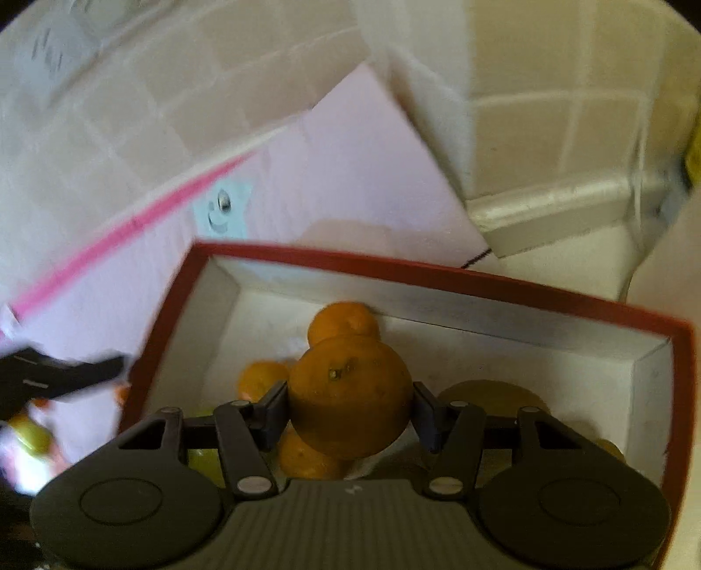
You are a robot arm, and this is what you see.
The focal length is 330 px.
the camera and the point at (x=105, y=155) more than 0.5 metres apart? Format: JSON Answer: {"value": false}
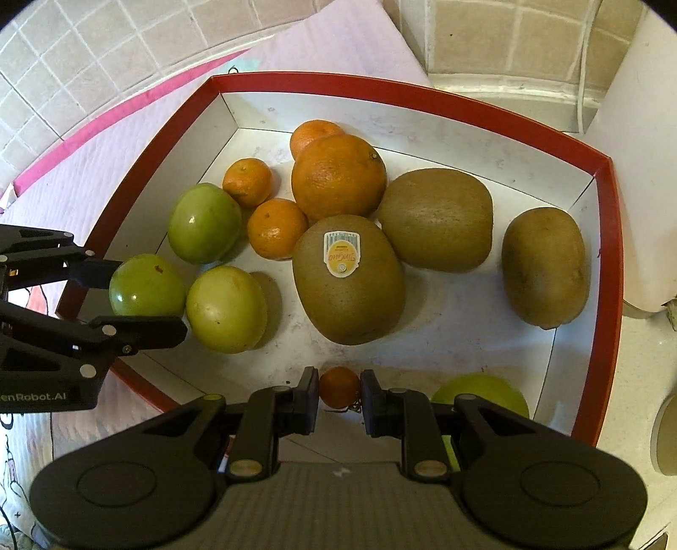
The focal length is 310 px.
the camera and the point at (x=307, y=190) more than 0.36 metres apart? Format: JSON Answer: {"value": false}
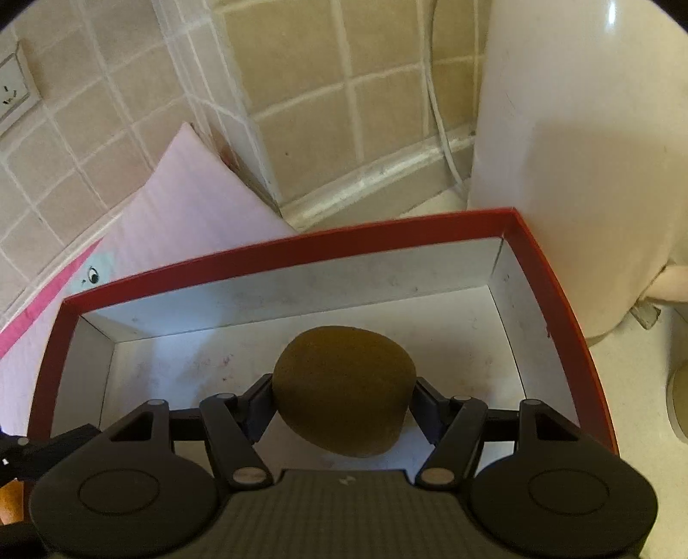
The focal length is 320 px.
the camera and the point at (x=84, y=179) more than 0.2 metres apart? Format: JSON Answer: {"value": true}
